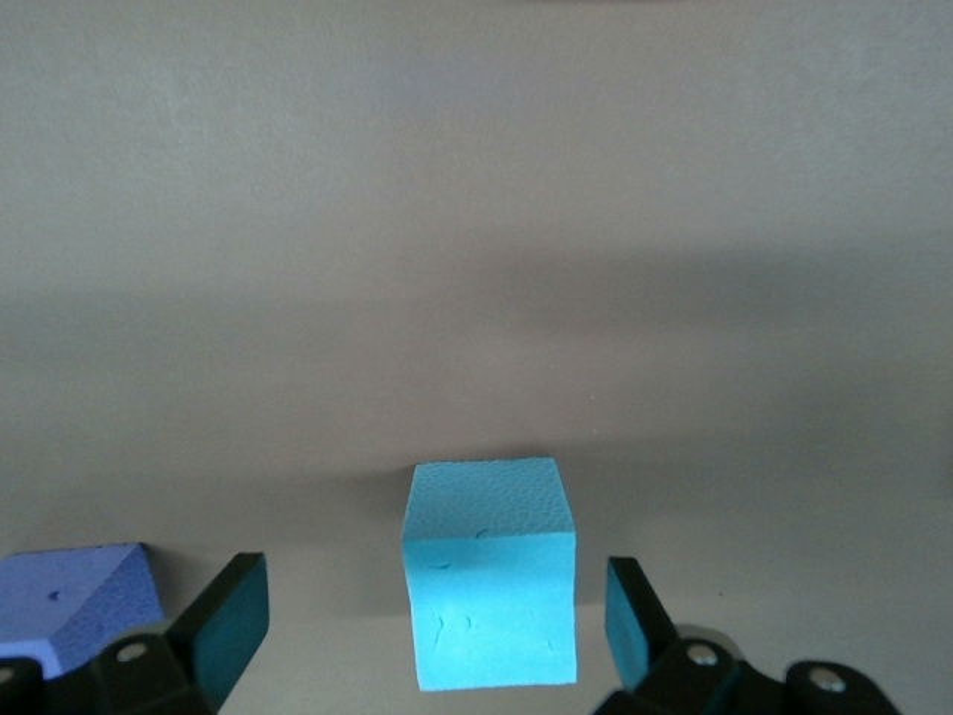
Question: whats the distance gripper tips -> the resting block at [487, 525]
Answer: Distance from the claw tips to the resting block at [487, 525] is estimated at 0.039m.

